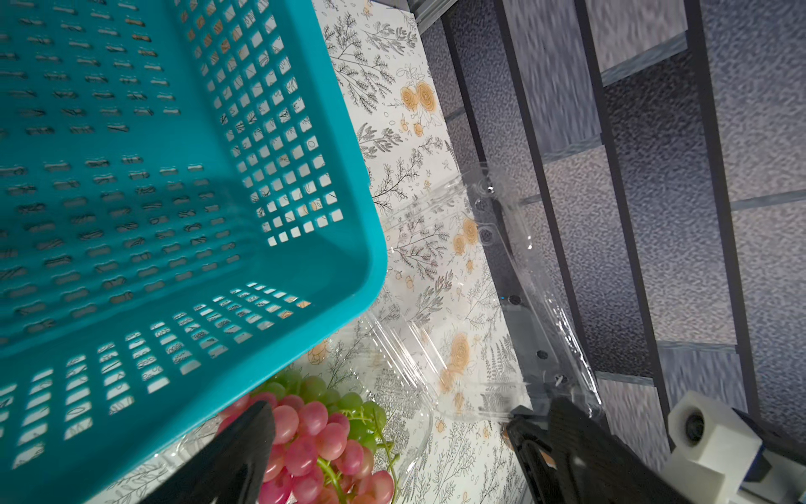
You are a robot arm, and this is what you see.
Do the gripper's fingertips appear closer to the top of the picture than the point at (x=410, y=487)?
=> yes
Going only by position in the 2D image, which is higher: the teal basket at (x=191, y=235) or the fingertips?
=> the teal basket at (x=191, y=235)
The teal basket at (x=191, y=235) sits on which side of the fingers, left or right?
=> left
